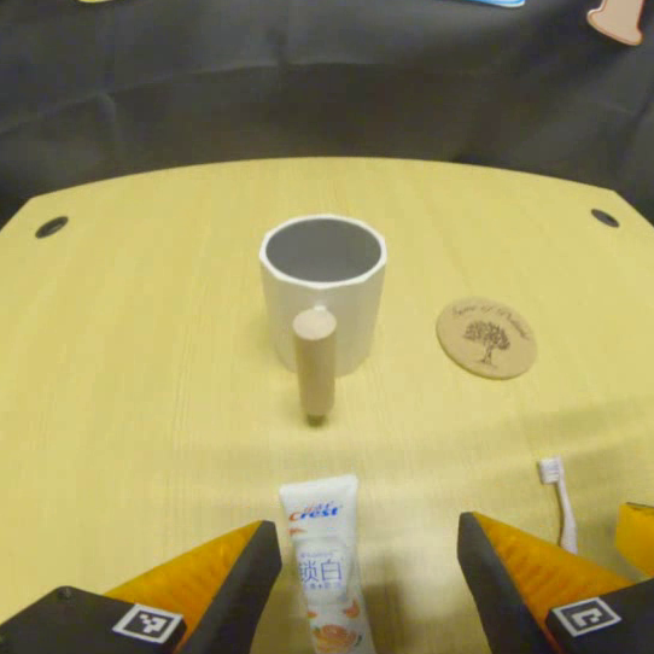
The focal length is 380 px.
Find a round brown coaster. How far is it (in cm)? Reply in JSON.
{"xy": [486, 336], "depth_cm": 30.4}
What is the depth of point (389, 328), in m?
0.305
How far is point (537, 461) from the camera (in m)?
0.230
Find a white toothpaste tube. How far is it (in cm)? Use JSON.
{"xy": [309, 526], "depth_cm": 16.7}
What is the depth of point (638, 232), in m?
0.538
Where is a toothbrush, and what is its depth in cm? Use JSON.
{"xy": [550, 466], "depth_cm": 22.2}
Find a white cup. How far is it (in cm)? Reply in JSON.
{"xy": [320, 251], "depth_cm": 25.6}
